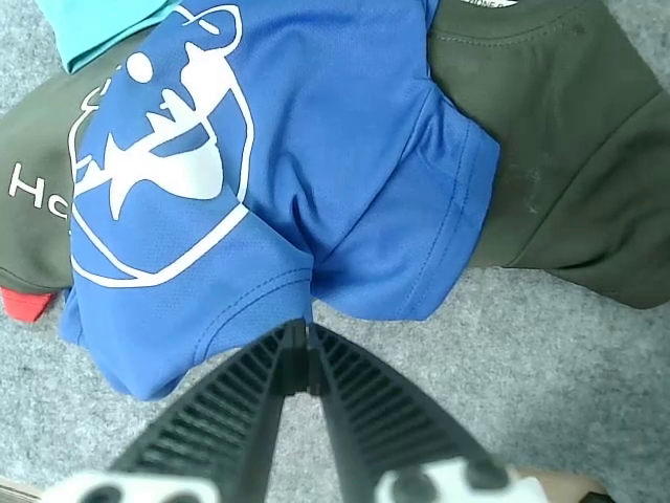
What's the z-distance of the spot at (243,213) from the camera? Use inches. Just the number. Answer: 8
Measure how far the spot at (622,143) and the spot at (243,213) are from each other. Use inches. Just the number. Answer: 7
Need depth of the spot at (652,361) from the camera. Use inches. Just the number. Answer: 9
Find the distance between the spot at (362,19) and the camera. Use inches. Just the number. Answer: 8
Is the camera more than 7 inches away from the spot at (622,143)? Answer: yes
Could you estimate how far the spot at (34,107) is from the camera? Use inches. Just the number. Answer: 9
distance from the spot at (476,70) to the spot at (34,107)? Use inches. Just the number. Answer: 9
